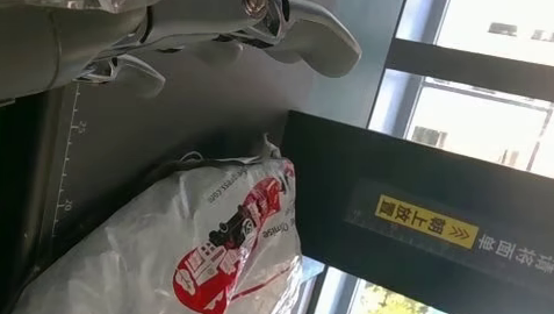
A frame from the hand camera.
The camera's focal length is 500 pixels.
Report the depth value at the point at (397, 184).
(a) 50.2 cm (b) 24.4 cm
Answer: a
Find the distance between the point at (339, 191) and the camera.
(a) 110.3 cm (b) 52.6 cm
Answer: b
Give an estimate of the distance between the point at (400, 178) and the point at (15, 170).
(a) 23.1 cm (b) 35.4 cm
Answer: b
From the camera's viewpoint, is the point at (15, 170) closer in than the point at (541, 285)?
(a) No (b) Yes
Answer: b
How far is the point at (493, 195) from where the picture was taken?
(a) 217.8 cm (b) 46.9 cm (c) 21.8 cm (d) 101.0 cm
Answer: b
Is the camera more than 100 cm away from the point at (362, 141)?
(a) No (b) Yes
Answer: a
